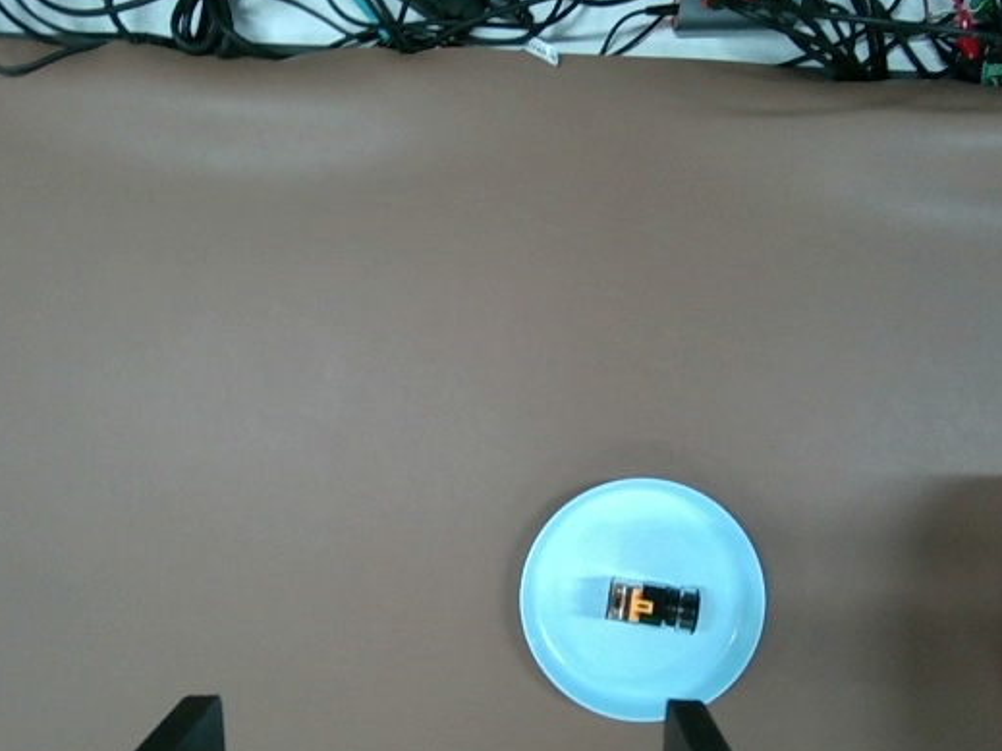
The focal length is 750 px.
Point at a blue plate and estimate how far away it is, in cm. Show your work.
Pixel: (632, 528)
Opposite edges: (520, 600), (763, 600)
Size in pixels = 763 − 520 = 243 px
True size ≈ 18.6 cm
Distance = focal length × true size / size in pixels = 750 × 18.6 / 243 = 57.4 cm
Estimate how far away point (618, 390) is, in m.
0.592
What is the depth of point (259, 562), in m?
0.603
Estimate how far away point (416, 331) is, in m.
0.600
